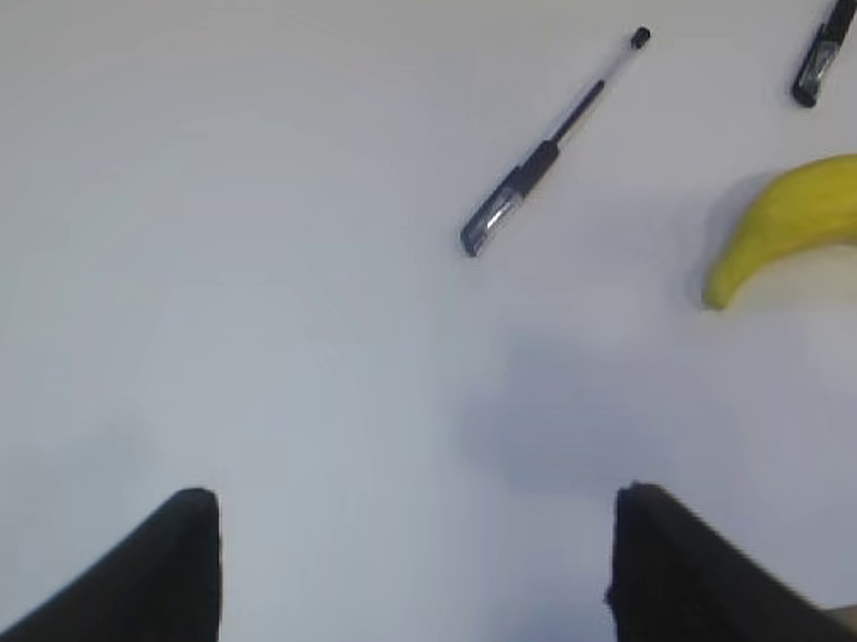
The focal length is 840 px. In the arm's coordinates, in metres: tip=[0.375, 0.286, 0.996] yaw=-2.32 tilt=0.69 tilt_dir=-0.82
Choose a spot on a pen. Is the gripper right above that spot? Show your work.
Pen: pixel (556, 141)
Going straight down, the gripper lands at: (375, 582)
Error right in the image ≈ 0.082 m
Error up in the image ≈ 0.200 m
Image right, in the arm's axes = (cos(yaw), sin(yaw)) = (cos(-2.32), sin(-2.32)) = (-0.681, -0.732)
Image up, in the arm's axes = (-sin(yaw), cos(yaw)) = (0.732, -0.681)
Move = error right × image right + error up × image up = 0.082 × (-0.681, -0.732) + 0.200 × (0.732, -0.681) = (0.091, -0.196) m
New position = tip + move = (0.375, 0.286) + (0.091, -0.196) = (0.466, 0.090) m
Distance to move = √(0.091² + (-0.196)²) = 0.216 m
Lined up (within 0.02 m)? 0.216 ≥ 0.02, so no
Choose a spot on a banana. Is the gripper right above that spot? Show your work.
Banana: pixel (835, 223)
Going straight down, the gripper lands at: (375, 582)
Error right in the image ≈ 0.194 m
Error up in the image ≈ 0.149 m
Image right, in the arm's axes = (cos(yaw), sin(yaw)) = (cos(-2.32), sin(-2.32)) = (-0.681, -0.732)
Image up, in the arm's axes = (-sin(yaw), cos(yaw)) = (0.732, -0.681)
Move = error right × image right + error up × image up = 0.194 × (-0.681, -0.732) + 0.149 × (0.732, -0.681) = (-0.023, -0.243) m
New position = tip + move = (0.375, 0.286) + (-0.023, -0.243) = (0.352, 0.043) m
Distance to move = √((-0.023)² + (-0.243)²) = 0.244 m
Lined up (within 0.02 m)? 0.244 ≥ 0.02, so no
